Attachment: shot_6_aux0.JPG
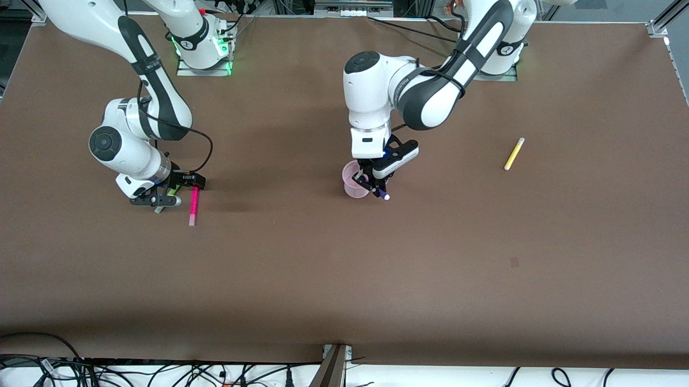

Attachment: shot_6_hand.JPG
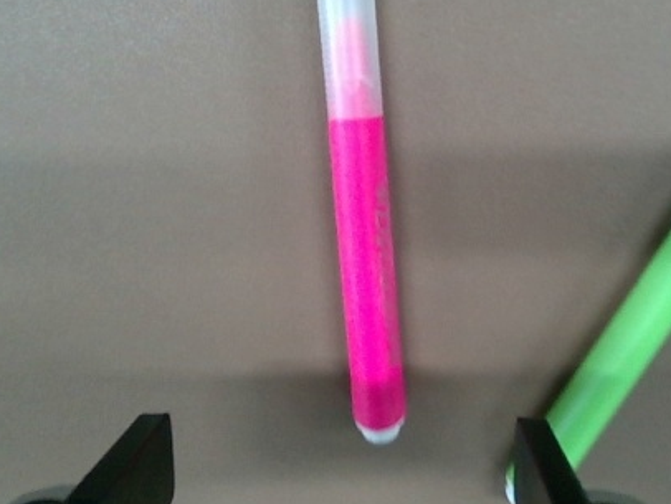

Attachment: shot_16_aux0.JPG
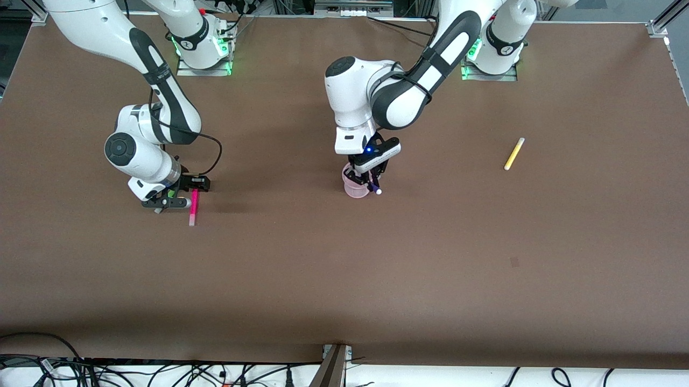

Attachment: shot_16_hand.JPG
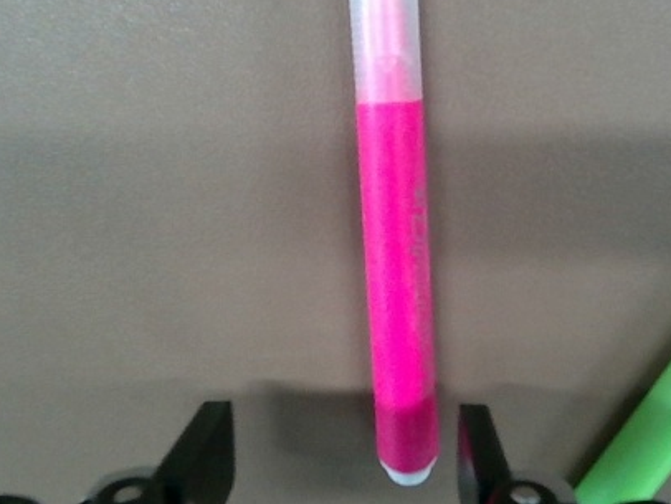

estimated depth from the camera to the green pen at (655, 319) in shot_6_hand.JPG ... 17.5 centimeters
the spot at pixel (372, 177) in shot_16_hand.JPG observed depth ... 14.5 centimeters
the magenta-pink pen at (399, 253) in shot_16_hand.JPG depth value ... 14.7 centimeters
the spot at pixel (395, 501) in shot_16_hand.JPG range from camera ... 18.0 centimeters
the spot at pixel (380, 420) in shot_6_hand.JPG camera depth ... 19.1 centimeters
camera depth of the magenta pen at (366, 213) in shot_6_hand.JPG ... 17.6 centimeters
